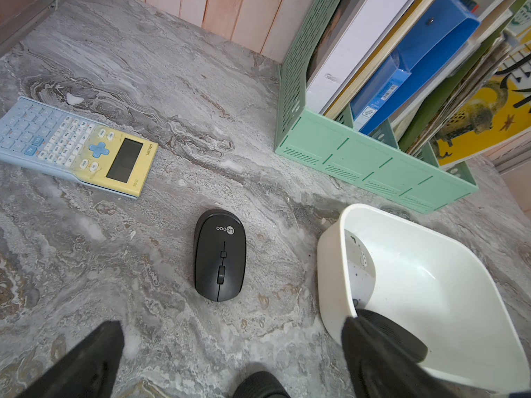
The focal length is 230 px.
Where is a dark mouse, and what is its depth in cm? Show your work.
Location: (220, 231)
Edge pixels: (194, 255), (245, 255)
Apparent size = 245 - 194 = 51 px
Real size ≈ 5.5 cm
Distance = focal length · real size / apparent size = 230 · 5.5 / 51 = 24.8 cm
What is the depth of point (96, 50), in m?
0.37
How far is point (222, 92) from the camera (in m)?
0.42
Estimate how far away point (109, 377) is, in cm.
8.3
